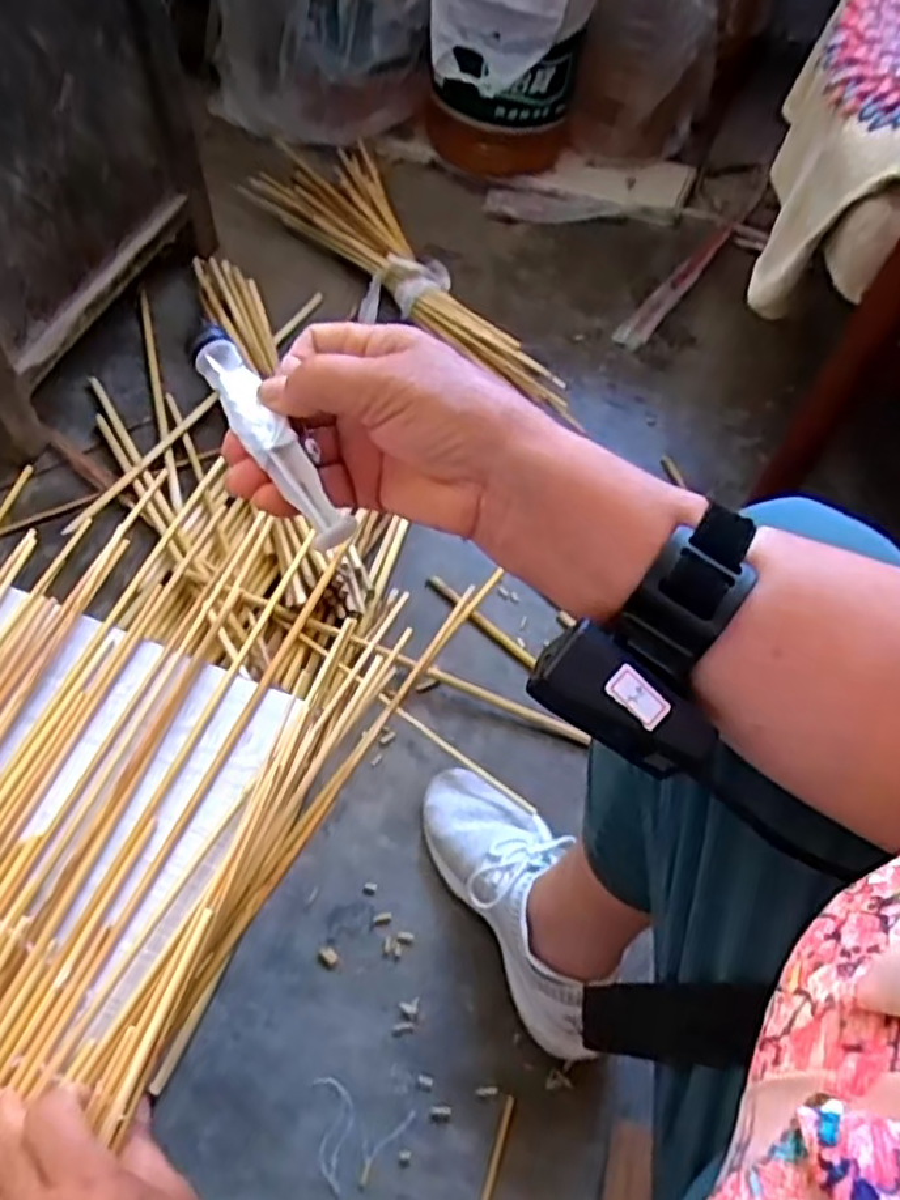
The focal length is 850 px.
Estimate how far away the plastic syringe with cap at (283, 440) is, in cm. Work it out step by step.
Opposite edges: (198, 334), (339, 544)
Physical size: about 10.3 cm
Apparent size = sqrt((339 - 198)^2 + (544 - 334)^2) = 253 px
Depth = focal length * physical size / apparent size = 850 * 10.3 / 253 = 34.6 cm
